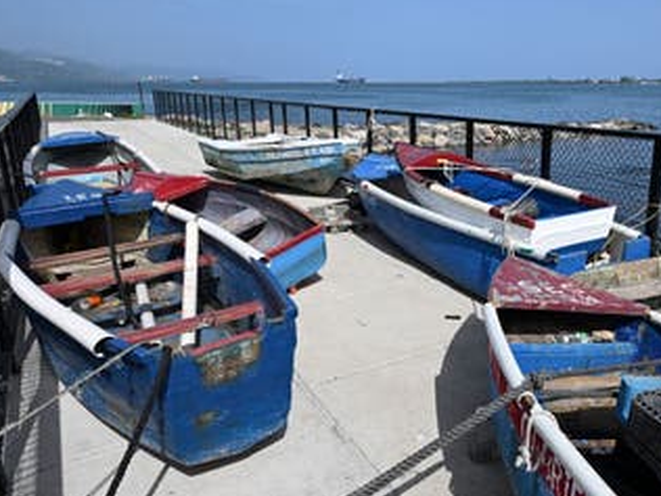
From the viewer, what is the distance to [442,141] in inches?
959

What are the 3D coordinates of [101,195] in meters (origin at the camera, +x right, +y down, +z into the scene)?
(-1.85, -0.45, 5.30)

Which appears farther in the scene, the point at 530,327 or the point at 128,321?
the point at 128,321

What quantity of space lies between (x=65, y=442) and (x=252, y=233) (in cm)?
285

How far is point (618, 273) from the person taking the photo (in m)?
3.85

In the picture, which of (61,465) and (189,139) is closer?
(61,465)

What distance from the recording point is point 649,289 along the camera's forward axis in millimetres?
3655

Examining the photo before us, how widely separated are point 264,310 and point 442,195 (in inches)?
107

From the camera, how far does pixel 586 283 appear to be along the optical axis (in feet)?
12.3

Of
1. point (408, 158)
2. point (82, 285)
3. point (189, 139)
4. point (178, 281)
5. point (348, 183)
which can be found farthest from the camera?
point (189, 139)

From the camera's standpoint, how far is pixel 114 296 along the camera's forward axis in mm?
5043

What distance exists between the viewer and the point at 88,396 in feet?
11.3

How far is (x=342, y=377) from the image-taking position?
3856 millimetres

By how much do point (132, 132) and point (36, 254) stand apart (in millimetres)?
14864

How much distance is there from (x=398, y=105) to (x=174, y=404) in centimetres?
5845

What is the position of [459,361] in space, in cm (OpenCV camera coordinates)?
(92, 79, 390)

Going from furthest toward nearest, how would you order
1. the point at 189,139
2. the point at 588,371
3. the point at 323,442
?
1. the point at 189,139
2. the point at 323,442
3. the point at 588,371

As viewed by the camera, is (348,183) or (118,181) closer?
(118,181)

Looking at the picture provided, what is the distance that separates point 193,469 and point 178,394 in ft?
1.75

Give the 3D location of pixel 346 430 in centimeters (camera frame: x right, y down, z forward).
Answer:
(12, 103, 330)

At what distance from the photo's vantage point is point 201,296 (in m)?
4.64

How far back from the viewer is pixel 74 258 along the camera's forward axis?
4588mm

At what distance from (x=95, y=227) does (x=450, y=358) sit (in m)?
3.60
